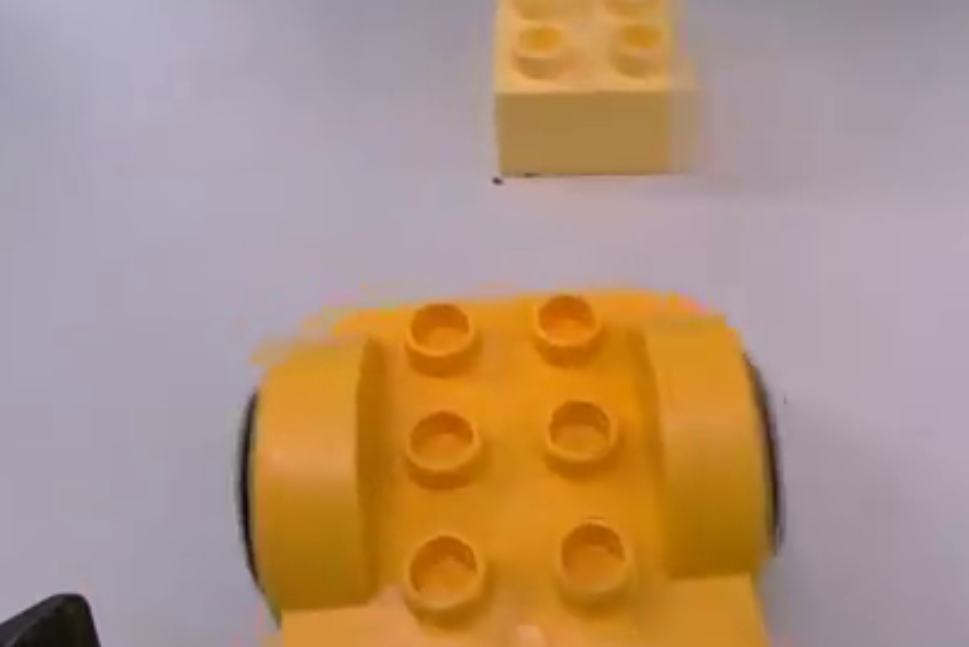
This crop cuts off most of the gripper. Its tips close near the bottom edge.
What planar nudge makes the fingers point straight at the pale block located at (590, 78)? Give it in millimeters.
5 to the right, 37 up

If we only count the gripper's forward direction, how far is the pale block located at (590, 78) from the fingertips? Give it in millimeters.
87

